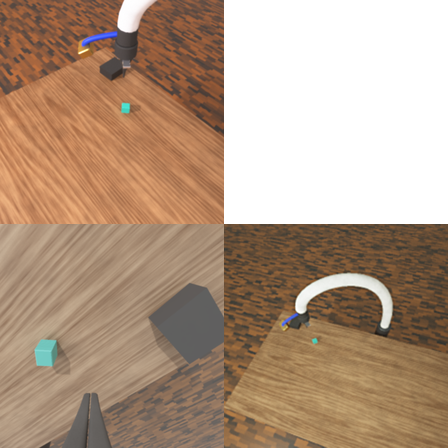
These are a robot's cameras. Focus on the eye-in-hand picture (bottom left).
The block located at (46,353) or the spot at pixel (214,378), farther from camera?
The spot at pixel (214,378).

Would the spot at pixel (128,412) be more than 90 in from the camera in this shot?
No.

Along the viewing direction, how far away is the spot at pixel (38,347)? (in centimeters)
18 cm.

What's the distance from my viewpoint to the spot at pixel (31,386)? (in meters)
0.24 m.

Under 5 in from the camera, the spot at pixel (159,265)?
No.

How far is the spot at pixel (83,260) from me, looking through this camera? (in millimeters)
161 mm.

